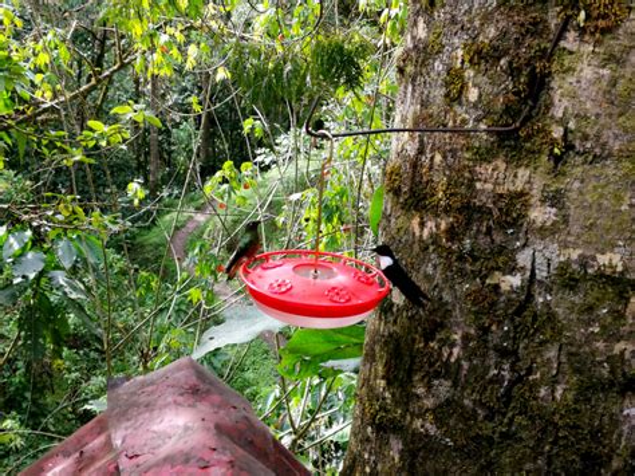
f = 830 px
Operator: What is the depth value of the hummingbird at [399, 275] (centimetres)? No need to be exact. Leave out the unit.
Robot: 98
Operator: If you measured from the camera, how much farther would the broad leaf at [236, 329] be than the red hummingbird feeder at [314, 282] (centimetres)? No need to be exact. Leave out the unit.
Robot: 39
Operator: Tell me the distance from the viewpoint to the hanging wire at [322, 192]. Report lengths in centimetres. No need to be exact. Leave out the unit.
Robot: 110
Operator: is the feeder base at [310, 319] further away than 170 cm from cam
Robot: No
